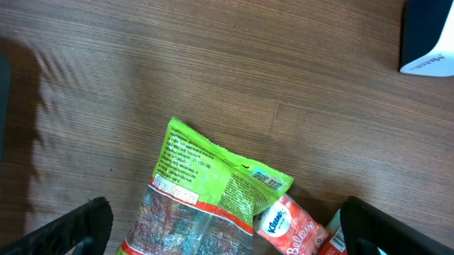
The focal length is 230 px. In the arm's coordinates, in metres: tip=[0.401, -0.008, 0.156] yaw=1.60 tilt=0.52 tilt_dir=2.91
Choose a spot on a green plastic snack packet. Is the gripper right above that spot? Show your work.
Green plastic snack packet: at (213, 188)
Where the gripper would land: (206, 168)
Gap right in the image ≈ 0.007 m
Gap up in the image ≈ -0.019 m
Image right, in the arm's axes = (cos(yaw), sin(yaw)) = (cos(1.60), sin(1.60)) = (-0.029, 1.000)
Image up, in the arm's axes = (-sin(yaw), cos(yaw)) = (-1.000, -0.029)
Move = gap right * image right + gap up * image up = 0.007 * (-0.029, 1.000) + (-0.019) * (-1.000, -0.029) = (0.019, 0.008) m
Goal = tip + move = (0.401, -0.008) + (0.019, 0.008) = (0.420, 0.000) m
Distance to move = sqrt(0.019^2 + 0.008^2) = 0.021 m
Lined up (within 0.02 m)? 0.021 >= 0.02, so no
